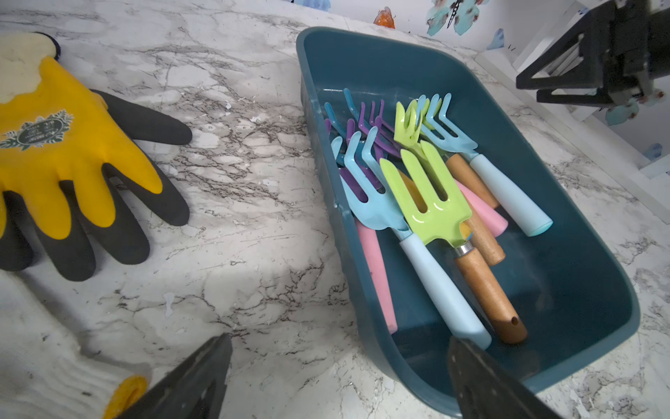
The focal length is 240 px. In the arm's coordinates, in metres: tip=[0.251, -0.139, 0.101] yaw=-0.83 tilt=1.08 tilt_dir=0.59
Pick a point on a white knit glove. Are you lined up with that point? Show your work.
White knit glove: at (84, 389)
Where the gripper would land, going straight down: (303, 361)
Error right in the picture ≈ -0.120 m
Error up in the picture ≈ -0.014 m
Picture right, in the arm's axes = (cos(yaw), sin(yaw)) = (cos(-0.83), sin(-0.83)) = (0.675, -0.738)
Picture up, in the arm's axes = (-sin(yaw), cos(yaw)) = (0.738, 0.675)
Move = error right × picture right + error up × picture up = -0.120 × (0.675, -0.738) + (-0.014) × (0.738, 0.675) = (-0.091, 0.079) m
Target = tip + move = (0.251, -0.139) + (-0.091, 0.079) = (0.160, -0.060) m
Length of the move = √((-0.091)² + 0.079²) = 0.121 m
Lined up (within 0.02 m)? 0.121 ≥ 0.02, so no
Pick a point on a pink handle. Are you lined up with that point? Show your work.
Pink handle: at (366, 233)
Where the gripper would land, going straight down: (303, 361)
Error right in the picture ≈ 0.045 m
Error up in the picture ≈ 0.090 m
Picture right, in the arm's axes = (cos(yaw), sin(yaw)) = (cos(-0.83), sin(-0.83)) = (0.675, -0.738)
Picture up, in the arm's axes = (-sin(yaw), cos(yaw)) = (0.738, 0.675)
Move = error right × picture right + error up × picture up = 0.045 × (0.675, -0.738) + 0.090 × (0.738, 0.675) = (0.097, 0.028) m
Target = tip + move = (0.251, -0.139) + (0.097, 0.028) = (0.348, -0.111) m
Length of the move = √(0.097² + 0.028²) = 0.101 m
Lined up (within 0.02 m)? 0.101 ≥ 0.02, so no
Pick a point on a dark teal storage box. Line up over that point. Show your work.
Dark teal storage box: at (564, 281)
Where the gripper would land, going straight down: (303, 361)
Error right in the picture ≈ 0.253 m
Error up in the picture ≈ 0.067 m
Picture right, in the arm's axes = (cos(yaw), sin(yaw)) = (cos(-0.83), sin(-0.83)) = (0.675, -0.738)
Picture up, in the arm's axes = (-sin(yaw), cos(yaw)) = (0.738, 0.675)
Move = error right × picture right + error up × picture up = 0.253 × (0.675, -0.738) + 0.067 × (0.738, 0.675) = (0.220, -0.141) m
Target = tip + move = (0.251, -0.139) + (0.220, -0.141) = (0.471, -0.280) m
Length of the move = √(0.220² + (-0.141)²) = 0.261 m
Lined up before moving (within 0.02 m)? 0.261 ≥ 0.02, so no
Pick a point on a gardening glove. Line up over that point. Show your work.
Gardening glove: at (68, 127)
Where the gripper would land, going straight down: (303, 361)
Error right in the picture ≈ -0.197 m
Error up in the picture ≈ 0.143 m
Picture right, in the arm's axes = (cos(yaw), sin(yaw)) = (cos(-0.83), sin(-0.83)) = (0.675, -0.738)
Picture up, in the arm's axes = (-sin(yaw), cos(yaw)) = (0.738, 0.675)
Move = error right × picture right + error up × picture up = -0.197 × (0.675, -0.738) + 0.143 × (0.738, 0.675) = (-0.027, 0.242) m
Target = tip + move = (0.251, -0.139) + (-0.027, 0.242) = (0.224, 0.103) m
Length of the move = √((-0.027)² + 0.242²) = 0.244 m
Lined up before moving (within 0.02 m)? 0.244 ≥ 0.02, so no
